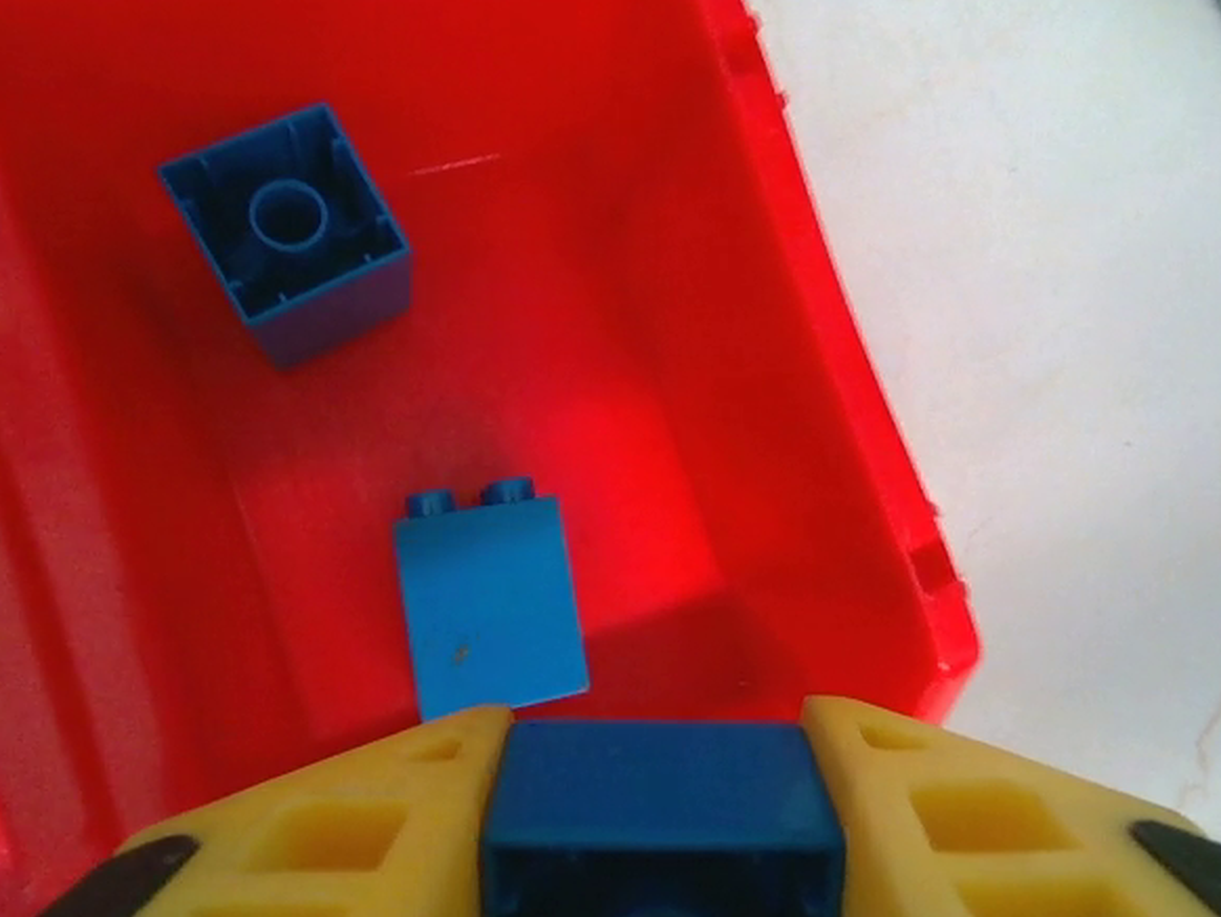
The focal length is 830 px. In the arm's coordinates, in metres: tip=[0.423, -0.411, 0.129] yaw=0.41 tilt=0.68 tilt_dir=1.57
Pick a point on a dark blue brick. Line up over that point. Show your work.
Dark blue brick: at (657, 827)
Spot straight below the gripper: (659, 744)
Error right in the image ≈ -0.007 m
Error up in the image ≈ -0.002 m
Image right, in the arm's axes = (cos(yaw), sin(yaw)) = (cos(0.41), sin(0.41)) = (0.917, 0.399)
Image up, in the arm's axes = (-sin(yaw), cos(yaw)) = (-0.399, 0.917)
Move = error right * image right + error up * image up = -0.007 * (0.917, 0.399) + (-0.002) * (-0.399, 0.917) = (-0.006, -0.005) m
Target = tip + move = (0.423, -0.411) + (-0.006, -0.005) = (0.417, -0.416) m
Distance to move = sqrt((-0.006)^2 + (-0.005)^2) = 0.008 m
Lined up before moving (within 0.02 m)? 0.008 < 0.02, so yes
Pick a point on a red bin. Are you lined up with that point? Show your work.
Red bin: at (857, 460)
Spot straight below the gripper: (659, 744)
Error right in the image ≈ 0.042 m
Error up in the image ≈ 0.036 m
Image right, in the arm's axes = (cos(yaw), sin(yaw)) = (cos(0.41), sin(0.41)) = (0.917, 0.399)
Image up, in the arm's axes = (-sin(yaw), cos(yaw)) = (-0.399, 0.917)
Move = error right * image right + error up * image up = 0.042 * (0.917, 0.399) + 0.036 * (-0.399, 0.917) = (0.024, 0.050) m
Target = tip + move = (0.423, -0.411) + (0.024, 0.050) = (0.447, -0.361) m
Distance to move = sqrt(0.024^2 + 0.050^2) = 0.055 m
Lined up (within 0.02 m)? 0.055 >= 0.02, so no
